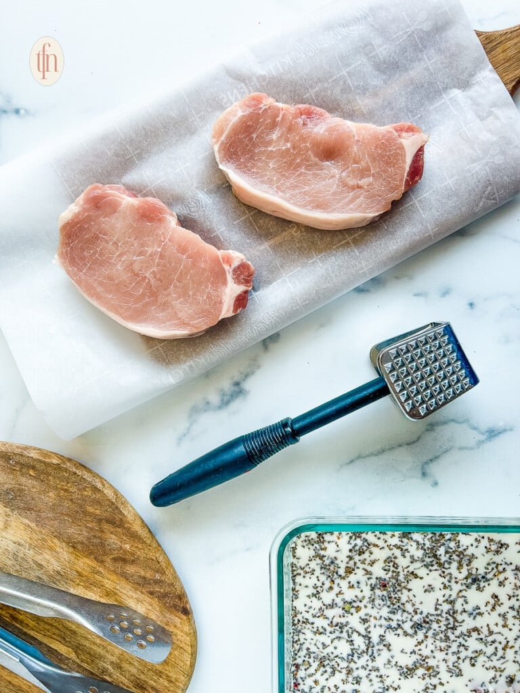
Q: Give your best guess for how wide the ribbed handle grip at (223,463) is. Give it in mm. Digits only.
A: 23
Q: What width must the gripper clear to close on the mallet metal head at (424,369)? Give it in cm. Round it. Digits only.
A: 6
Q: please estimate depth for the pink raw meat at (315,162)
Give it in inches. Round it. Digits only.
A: 26
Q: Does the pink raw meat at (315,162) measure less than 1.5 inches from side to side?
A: nope
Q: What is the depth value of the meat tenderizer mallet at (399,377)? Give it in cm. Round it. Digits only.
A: 64
